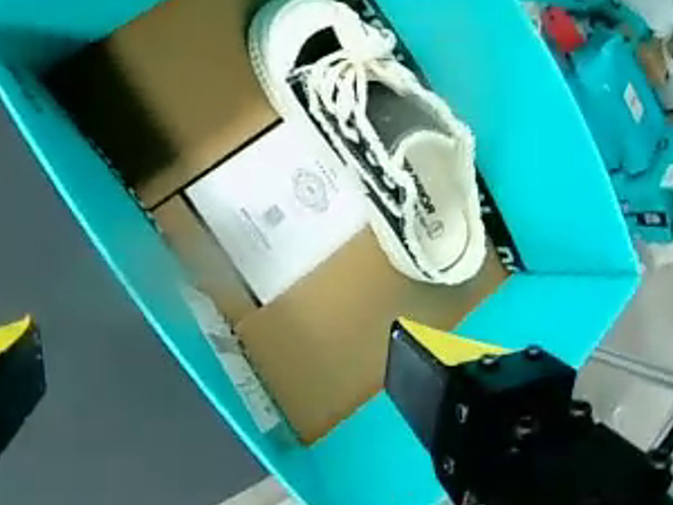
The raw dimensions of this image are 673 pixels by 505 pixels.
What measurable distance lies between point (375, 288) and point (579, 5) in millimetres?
1359

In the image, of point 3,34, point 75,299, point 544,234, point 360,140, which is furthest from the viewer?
point 544,234

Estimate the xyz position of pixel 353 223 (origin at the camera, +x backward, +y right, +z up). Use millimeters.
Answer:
(-401, 14, 24)

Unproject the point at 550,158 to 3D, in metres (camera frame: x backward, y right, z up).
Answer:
(-0.324, 0.164, 0.061)

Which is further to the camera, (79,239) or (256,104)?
(256,104)

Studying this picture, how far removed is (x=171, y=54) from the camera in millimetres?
333

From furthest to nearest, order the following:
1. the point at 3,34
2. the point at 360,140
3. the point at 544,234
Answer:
the point at 544,234 → the point at 360,140 → the point at 3,34

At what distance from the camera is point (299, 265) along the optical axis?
0.390 m

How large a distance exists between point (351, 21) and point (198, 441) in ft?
1.184

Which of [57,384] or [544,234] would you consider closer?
[57,384]

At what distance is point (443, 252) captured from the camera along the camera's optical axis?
1.290 feet

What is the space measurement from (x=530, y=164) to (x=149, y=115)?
11.94 inches

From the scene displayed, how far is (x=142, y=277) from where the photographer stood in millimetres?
226

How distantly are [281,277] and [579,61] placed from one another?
49.56 inches

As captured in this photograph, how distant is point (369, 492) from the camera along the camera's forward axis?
0.320 metres

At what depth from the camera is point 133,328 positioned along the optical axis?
0.351 meters

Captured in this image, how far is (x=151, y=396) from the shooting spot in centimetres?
36.3

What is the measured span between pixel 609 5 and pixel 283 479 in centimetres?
163.6

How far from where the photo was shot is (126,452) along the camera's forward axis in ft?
1.187

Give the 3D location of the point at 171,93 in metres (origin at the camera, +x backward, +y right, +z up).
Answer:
(-0.338, -0.128, 0.124)

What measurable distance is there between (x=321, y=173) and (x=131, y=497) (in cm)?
34.1

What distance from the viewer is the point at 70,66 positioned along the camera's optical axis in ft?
1.000

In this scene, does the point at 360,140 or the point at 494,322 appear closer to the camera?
the point at 360,140
